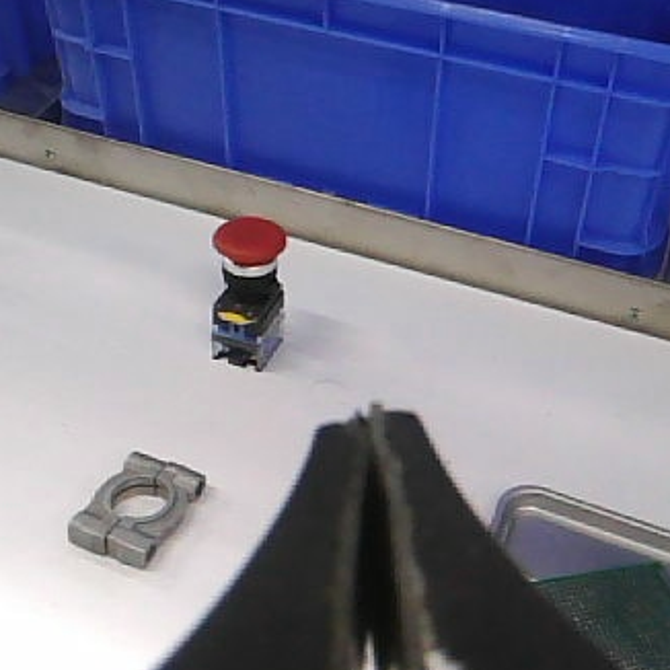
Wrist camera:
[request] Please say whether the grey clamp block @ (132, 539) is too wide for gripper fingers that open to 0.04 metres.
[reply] Yes
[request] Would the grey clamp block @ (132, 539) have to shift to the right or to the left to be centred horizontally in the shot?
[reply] Right
